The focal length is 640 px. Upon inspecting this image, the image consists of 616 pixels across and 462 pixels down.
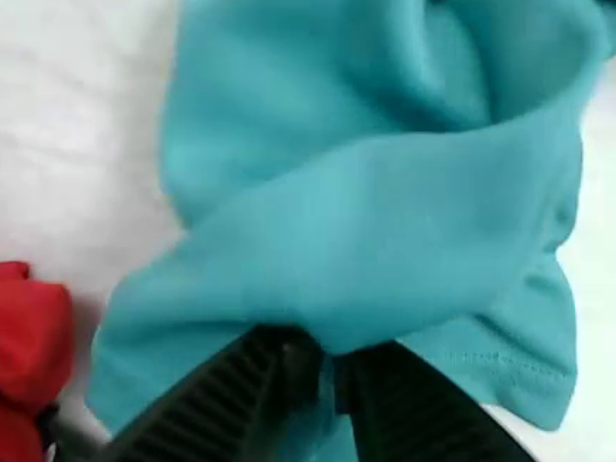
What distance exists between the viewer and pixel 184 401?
102 millimetres

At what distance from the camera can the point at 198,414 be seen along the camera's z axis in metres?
0.099

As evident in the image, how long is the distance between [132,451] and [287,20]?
100 millimetres

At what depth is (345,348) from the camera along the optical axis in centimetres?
12.3

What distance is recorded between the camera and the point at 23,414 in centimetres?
17.6

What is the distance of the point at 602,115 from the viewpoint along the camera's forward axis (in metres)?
0.166

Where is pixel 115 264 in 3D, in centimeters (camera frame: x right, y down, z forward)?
(-5.9, 1.0, 20.1)

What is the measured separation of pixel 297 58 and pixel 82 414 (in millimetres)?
149

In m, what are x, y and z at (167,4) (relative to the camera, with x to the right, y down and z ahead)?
(-0.036, -0.058, 0.167)

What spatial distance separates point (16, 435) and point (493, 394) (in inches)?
5.03

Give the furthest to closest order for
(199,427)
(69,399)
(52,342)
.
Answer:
(69,399) → (52,342) → (199,427)

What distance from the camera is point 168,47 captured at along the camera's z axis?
171 millimetres

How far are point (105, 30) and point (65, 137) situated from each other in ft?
0.108

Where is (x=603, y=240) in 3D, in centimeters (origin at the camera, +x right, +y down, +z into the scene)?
(8.6, 0.3, 18.0)

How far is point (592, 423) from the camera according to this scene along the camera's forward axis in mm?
207

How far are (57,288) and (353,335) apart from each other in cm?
9.2

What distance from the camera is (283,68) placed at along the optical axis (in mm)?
152

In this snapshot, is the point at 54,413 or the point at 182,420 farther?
the point at 54,413

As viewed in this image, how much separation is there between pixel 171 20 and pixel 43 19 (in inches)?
1.33

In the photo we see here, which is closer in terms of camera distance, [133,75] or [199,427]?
[199,427]

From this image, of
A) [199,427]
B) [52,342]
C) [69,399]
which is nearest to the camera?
[199,427]

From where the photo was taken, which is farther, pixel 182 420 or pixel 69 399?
pixel 69 399

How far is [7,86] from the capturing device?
181mm
